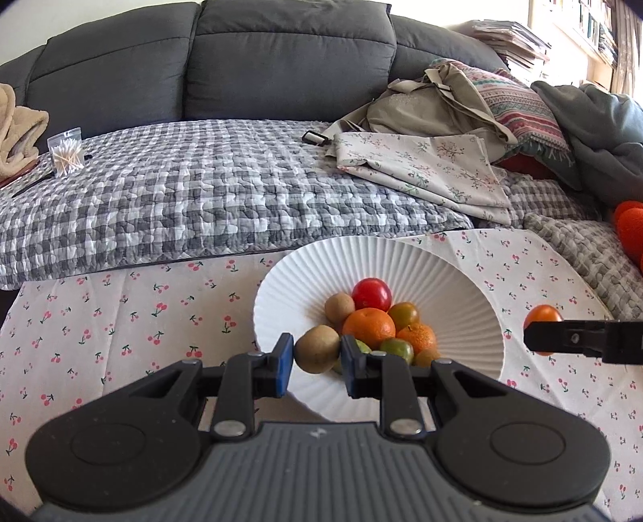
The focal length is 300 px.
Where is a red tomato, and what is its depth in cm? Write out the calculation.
Pixel: (371, 294)
Opposite edges: (352, 292), (392, 295)
Size in pixels = √((392 − 352)² + (295 − 292)²) = 40 px
Real size ≈ 3.6 cm
Distance from the camera = focal length × real size / size in pixels = 300 × 3.6 / 40 = 27.0 cm
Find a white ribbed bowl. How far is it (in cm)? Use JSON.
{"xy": [454, 281], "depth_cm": 28.2}
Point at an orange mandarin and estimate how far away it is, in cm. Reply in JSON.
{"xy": [369, 326], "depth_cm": 22.6}
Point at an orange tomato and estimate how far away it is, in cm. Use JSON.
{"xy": [542, 317], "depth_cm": 14.2}
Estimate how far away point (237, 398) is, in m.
0.07
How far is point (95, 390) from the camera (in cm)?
18.7
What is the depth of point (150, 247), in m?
0.30
